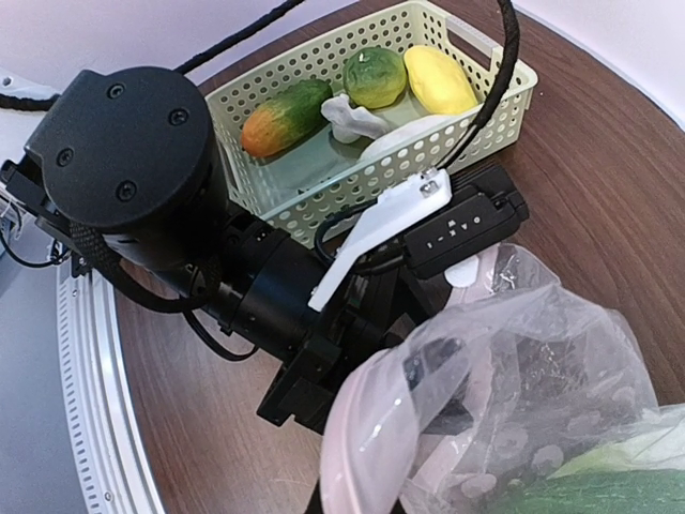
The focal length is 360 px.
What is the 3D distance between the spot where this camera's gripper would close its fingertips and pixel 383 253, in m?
0.082

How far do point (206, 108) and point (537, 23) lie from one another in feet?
1.791

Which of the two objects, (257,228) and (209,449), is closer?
(257,228)

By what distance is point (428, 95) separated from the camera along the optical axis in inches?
13.29

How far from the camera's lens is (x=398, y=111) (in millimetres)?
385

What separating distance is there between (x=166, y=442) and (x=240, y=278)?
25.3 centimetres

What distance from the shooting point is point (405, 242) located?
13.8 cm

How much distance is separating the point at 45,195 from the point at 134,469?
0.298 m

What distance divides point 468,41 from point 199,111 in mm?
330

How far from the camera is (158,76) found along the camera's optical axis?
9.6cm

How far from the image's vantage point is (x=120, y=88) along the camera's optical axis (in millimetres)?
93

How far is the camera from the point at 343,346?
0.145 metres

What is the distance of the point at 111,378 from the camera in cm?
33.6

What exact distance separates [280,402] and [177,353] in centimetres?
23.5

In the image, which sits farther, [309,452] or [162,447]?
[162,447]

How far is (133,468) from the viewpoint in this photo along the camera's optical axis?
28.5 centimetres

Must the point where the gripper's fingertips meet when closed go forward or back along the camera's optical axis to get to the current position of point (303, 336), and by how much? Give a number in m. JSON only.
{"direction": "forward", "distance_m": 0.064}

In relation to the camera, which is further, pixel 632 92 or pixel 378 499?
pixel 632 92

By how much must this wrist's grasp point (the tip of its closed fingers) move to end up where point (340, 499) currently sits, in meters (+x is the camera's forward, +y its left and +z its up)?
(-0.031, 0.003, 0.006)

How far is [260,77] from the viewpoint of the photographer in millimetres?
371

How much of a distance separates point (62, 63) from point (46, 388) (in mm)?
518

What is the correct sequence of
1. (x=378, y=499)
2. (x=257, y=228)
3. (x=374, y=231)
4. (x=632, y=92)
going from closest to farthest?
(x=378, y=499), (x=374, y=231), (x=257, y=228), (x=632, y=92)

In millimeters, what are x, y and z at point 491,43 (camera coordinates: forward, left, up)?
(292, -139, 204)

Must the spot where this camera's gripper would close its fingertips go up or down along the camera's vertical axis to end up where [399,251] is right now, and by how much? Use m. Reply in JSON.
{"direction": "up", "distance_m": 0.056}

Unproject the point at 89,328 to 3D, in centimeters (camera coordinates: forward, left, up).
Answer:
(37.5, 32.9, -9.3)

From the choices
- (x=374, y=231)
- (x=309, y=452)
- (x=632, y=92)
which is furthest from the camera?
(x=632, y=92)

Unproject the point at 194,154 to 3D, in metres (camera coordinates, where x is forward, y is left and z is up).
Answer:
(0.093, 0.043, 0.028)
